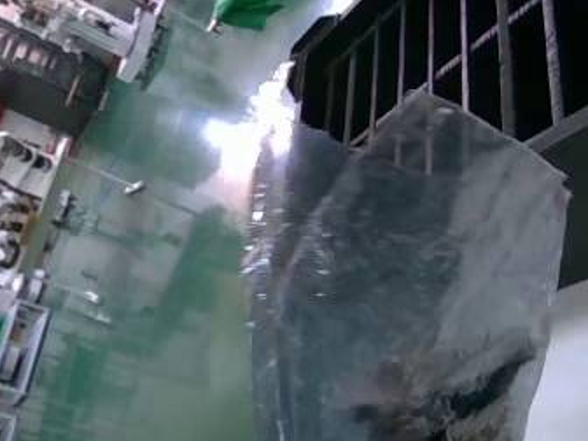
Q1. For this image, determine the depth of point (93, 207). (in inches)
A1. roughly 253.3 in

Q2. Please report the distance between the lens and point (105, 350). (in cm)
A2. roughly 453.7 cm

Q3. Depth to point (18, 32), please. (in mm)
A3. roughly 6986 mm

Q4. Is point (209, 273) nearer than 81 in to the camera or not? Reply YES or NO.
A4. NO

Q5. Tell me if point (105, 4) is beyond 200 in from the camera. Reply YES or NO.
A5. YES

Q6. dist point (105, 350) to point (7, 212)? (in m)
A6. roughly 1.162 m

